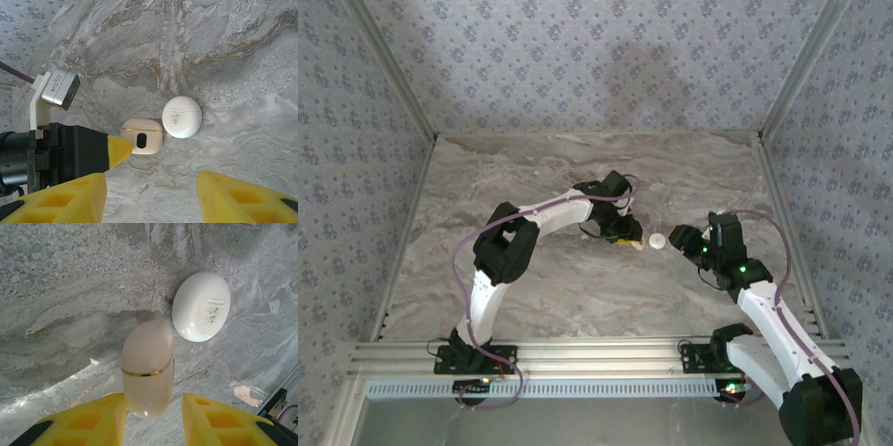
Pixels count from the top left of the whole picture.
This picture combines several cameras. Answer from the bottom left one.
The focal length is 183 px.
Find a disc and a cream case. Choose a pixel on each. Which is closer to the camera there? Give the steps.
Disc: pixel (201, 306), depth ≈ 11.6 cm
Cream case: pixel (146, 367), depth ≈ 7.6 cm
Compare the depths: 7.6 < 11.6
Closer: cream case
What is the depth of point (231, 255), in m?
0.148
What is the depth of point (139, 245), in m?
0.101
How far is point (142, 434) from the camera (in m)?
0.156
